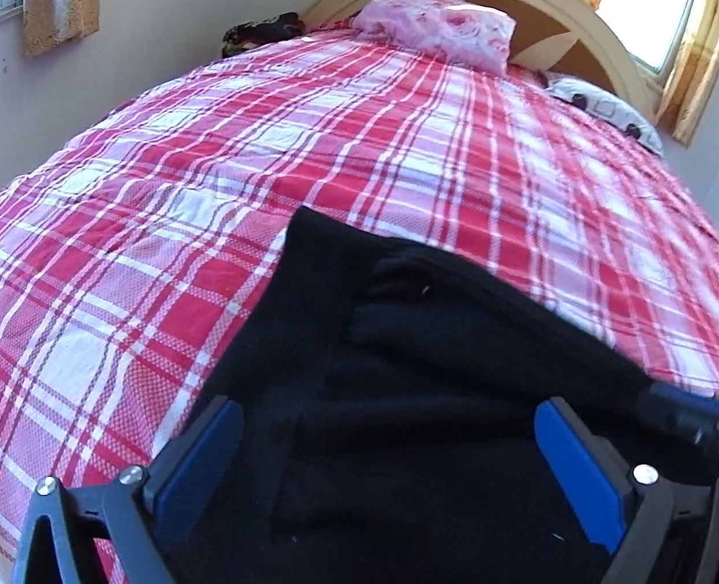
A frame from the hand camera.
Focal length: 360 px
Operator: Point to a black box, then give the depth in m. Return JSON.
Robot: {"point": null, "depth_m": null}
Operator: For this image, determine the depth of the spot at (x=311, y=336). I need it in m. Return JSON.
Robot: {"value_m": 0.197}
Operator: What's the distance from my viewpoint to the patterned white pillow at (x=604, y=108) (m)? Return JSON.
Robot: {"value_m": 1.003}
Operator: Is a pink pillow visible? Return JSON.
Robot: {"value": true}
